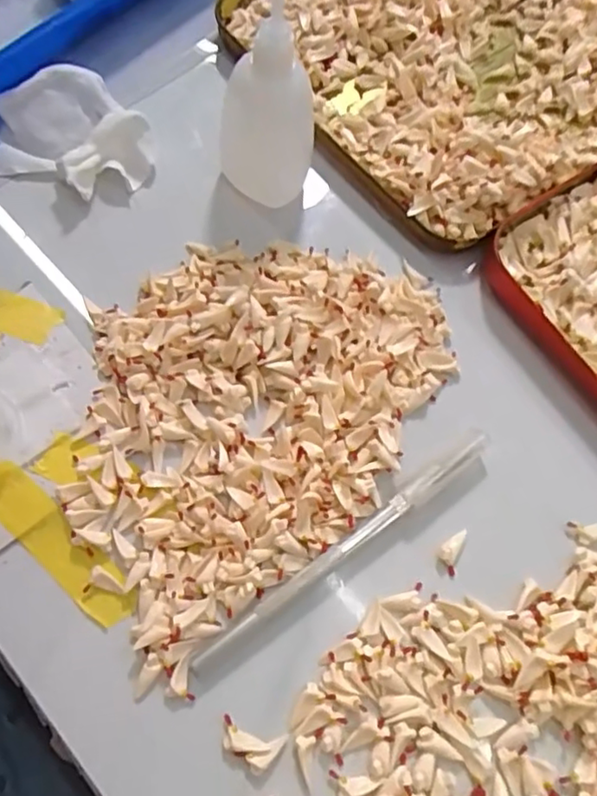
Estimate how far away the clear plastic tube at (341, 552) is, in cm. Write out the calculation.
Edges: (196, 668), (484, 437)
Physical size ~ 14.3 cm
Size in the image = sqrt((484 - 196)**2 + (668 - 437)**2) = 369 px
Focal length ~ 610 px
Depth = focal length * physical size / size in the image = 610 * 14.3 / 369 = 23.6 cm
